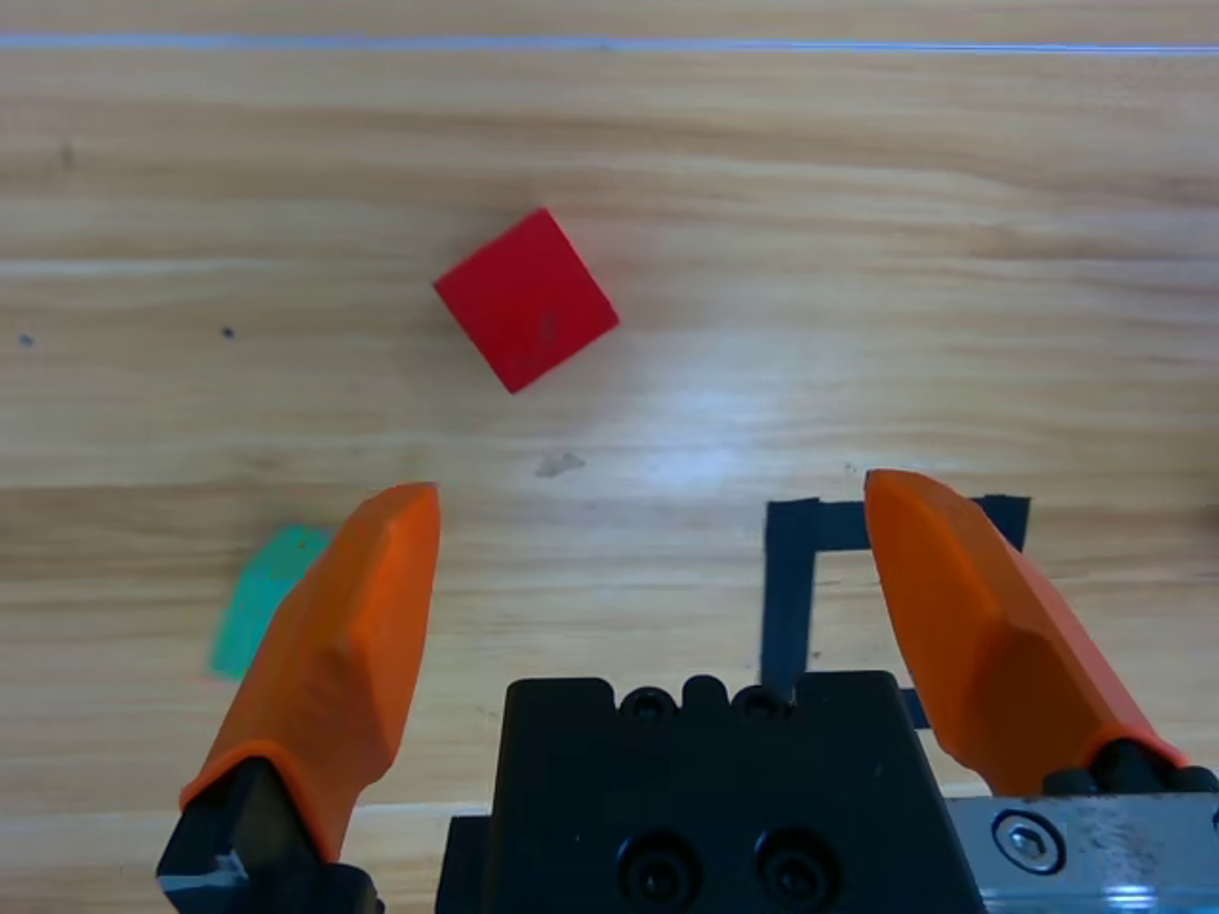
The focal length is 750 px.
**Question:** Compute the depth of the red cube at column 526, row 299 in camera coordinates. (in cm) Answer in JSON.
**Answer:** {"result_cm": 21.8}

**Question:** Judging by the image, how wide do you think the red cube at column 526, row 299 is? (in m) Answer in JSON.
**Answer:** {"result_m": 0.039}

